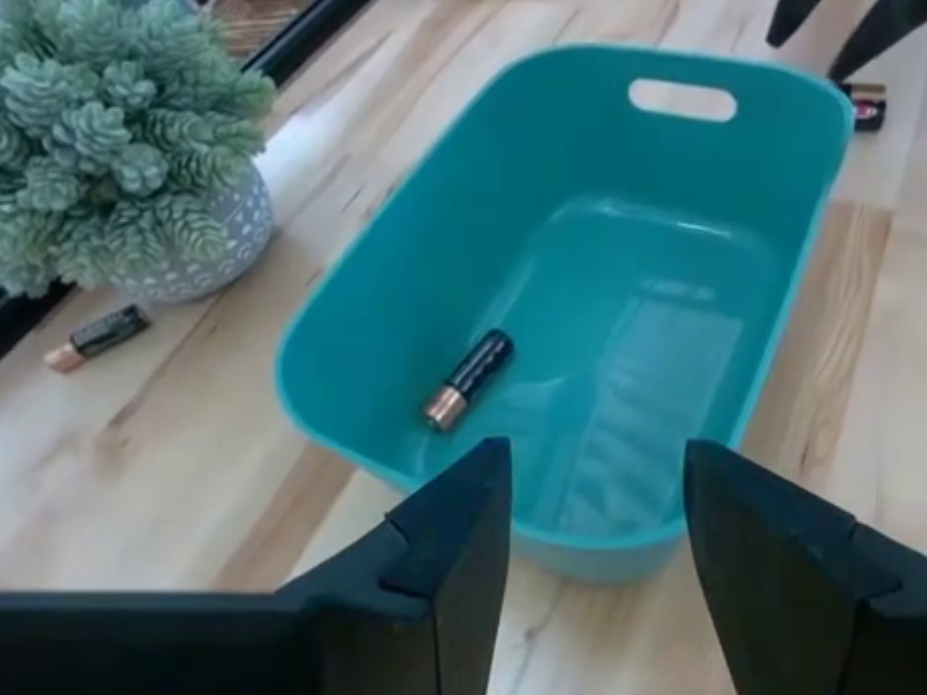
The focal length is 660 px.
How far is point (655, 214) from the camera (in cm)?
31.9
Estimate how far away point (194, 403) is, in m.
0.306
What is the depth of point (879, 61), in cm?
37.2
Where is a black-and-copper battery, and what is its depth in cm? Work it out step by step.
Location: (484, 359)
Edges: (430, 424), (506, 335)
Size in pixels = sqrt((506 - 430)**2 + (424 - 335)**2) = 117 px
True size ~ 5.0 cm
Depth = focal length * true size / size in pixels = 660 * 5.0 / 117 = 28.2 cm
